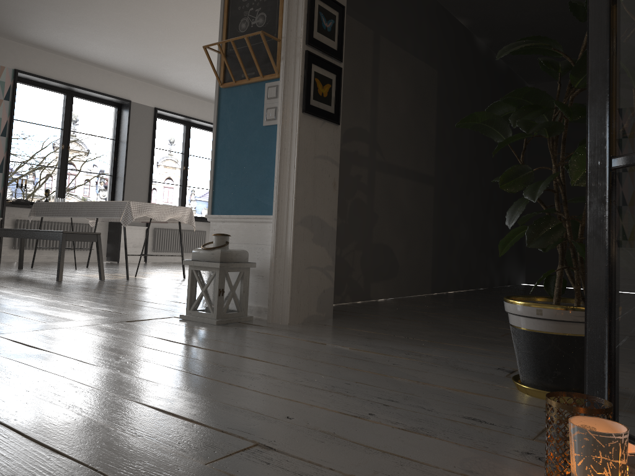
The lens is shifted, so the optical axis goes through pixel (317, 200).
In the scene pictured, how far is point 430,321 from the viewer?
3.37m

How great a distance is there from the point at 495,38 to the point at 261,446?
20.8 ft

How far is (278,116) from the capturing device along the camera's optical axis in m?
3.12

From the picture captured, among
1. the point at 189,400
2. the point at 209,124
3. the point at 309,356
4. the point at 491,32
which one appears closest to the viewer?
the point at 189,400

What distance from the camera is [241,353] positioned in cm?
217

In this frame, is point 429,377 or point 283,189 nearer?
point 429,377

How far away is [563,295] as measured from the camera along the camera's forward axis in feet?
20.2

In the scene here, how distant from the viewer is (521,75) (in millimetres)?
7913

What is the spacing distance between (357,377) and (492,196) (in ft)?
18.1

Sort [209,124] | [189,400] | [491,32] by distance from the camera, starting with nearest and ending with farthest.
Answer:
[189,400]
[491,32]
[209,124]

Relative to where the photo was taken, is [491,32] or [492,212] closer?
[491,32]

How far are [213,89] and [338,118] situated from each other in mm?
6489

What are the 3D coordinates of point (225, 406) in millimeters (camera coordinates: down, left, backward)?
(548, 245, -1457)

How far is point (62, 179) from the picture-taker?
323 inches

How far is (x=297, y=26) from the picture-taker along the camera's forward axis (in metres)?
3.13

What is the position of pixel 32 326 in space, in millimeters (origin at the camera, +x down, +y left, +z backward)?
(587, 1329, -2559)

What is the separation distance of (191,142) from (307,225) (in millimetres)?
48299

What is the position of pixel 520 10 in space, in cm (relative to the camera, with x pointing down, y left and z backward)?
(-200, -214, -579)

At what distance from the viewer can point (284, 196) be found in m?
3.06

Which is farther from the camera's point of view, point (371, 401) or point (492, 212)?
point (492, 212)

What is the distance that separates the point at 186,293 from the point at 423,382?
292 cm

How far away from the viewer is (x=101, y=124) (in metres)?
42.5

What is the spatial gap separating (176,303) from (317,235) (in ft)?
3.95
